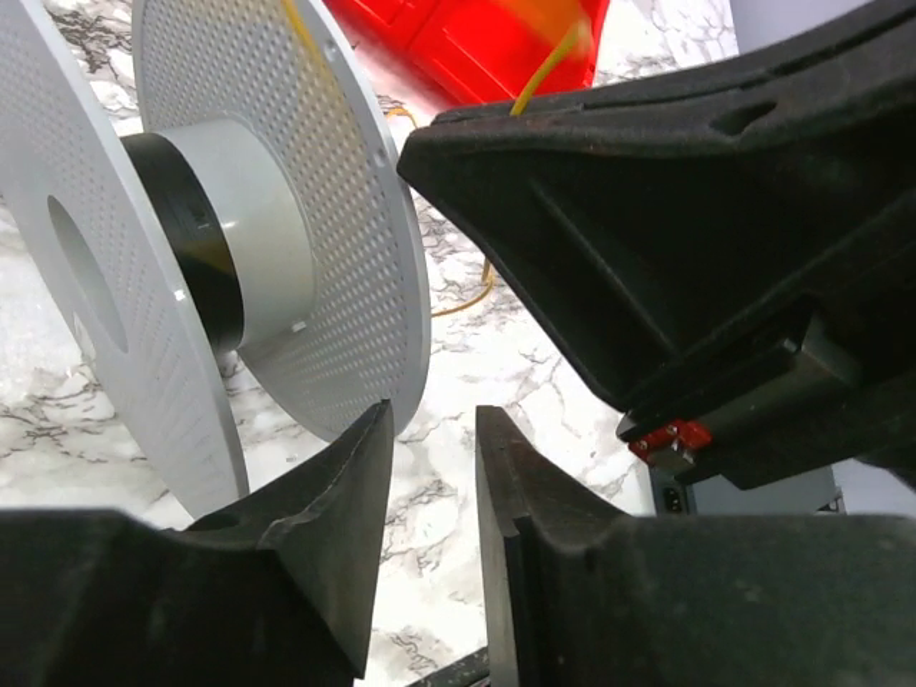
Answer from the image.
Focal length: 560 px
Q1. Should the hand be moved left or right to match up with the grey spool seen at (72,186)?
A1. Left for the grey spool seen at (72,186).

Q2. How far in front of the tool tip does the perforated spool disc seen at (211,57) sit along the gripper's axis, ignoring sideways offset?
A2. The perforated spool disc seen at (211,57) is 117 mm ahead.

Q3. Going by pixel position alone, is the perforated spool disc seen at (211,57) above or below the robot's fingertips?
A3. In the picture, the perforated spool disc seen at (211,57) is above the robot's fingertips.

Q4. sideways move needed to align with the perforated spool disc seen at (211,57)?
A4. Maybe 79 mm to the left.

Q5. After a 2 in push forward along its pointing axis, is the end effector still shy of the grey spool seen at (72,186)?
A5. No

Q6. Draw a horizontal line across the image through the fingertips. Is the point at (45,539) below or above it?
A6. In the image, the point at (45,539) is below the fingertips.

